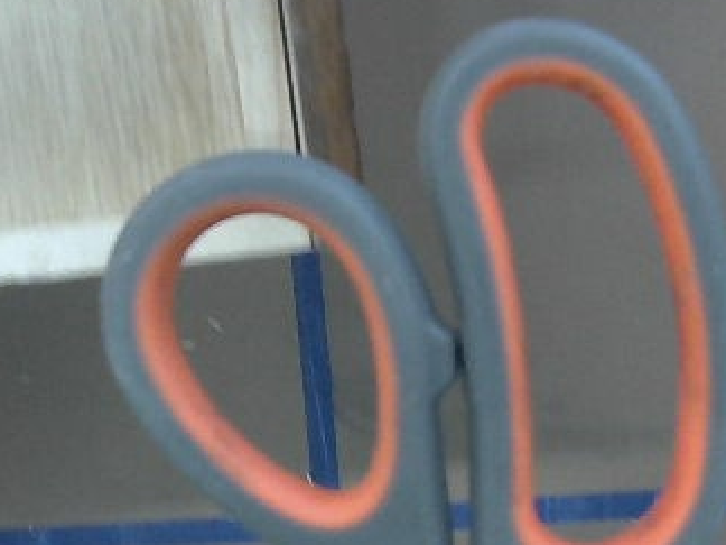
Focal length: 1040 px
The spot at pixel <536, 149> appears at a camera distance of 14 inches.
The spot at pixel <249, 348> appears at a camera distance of 14 inches.
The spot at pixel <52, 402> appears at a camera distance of 14 inches.
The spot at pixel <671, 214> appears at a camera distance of 9 inches.
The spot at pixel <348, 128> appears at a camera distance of 7 inches.
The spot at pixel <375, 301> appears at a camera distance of 5 inches.
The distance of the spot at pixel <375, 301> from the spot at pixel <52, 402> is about 10 inches.
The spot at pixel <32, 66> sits 10 inches from the camera.
